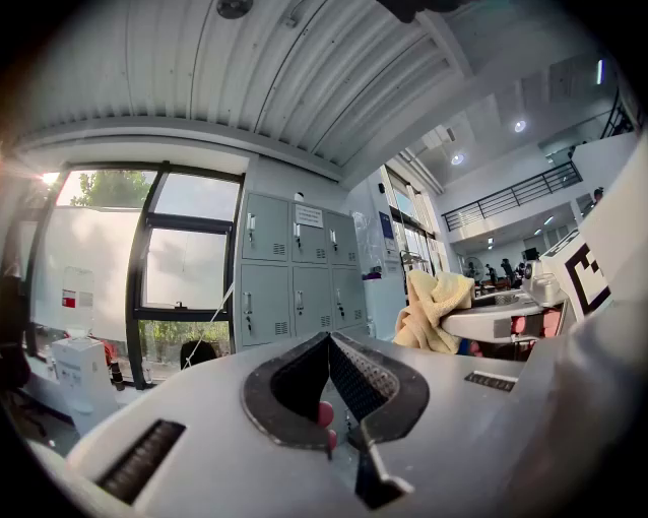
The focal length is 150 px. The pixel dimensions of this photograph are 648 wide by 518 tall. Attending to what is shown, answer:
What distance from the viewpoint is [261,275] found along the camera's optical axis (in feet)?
2.592

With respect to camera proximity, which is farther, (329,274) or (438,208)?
(438,208)

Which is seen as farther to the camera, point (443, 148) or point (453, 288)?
point (443, 148)

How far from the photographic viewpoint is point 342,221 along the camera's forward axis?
4.054 ft

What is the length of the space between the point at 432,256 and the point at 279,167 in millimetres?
4907

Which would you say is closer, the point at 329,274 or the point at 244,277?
the point at 244,277

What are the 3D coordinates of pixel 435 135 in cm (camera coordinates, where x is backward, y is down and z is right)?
(-320.2, -367.7, 329.7)

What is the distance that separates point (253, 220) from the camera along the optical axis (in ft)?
2.727

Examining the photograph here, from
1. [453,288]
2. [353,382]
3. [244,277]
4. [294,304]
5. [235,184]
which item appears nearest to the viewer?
[353,382]

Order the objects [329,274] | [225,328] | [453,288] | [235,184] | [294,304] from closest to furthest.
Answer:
1. [453,288]
2. [294,304]
3. [329,274]
4. [225,328]
5. [235,184]

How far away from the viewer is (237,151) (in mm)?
1281

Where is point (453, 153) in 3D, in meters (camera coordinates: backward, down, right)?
(-3.722, -3.654, 4.481)

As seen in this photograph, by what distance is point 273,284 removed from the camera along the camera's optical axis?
2.673 feet

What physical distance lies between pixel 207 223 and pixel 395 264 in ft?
8.307

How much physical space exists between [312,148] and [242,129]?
85.8cm

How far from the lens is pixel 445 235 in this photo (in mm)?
4925

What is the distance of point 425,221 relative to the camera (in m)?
4.812

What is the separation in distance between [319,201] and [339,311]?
1.328 meters

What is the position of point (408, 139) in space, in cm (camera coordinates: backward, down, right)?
(-133.1, -134.3, 94.9)

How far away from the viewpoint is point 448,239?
5058mm

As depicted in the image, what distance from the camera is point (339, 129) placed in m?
1.458

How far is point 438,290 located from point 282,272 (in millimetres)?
809

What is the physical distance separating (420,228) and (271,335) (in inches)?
197.35
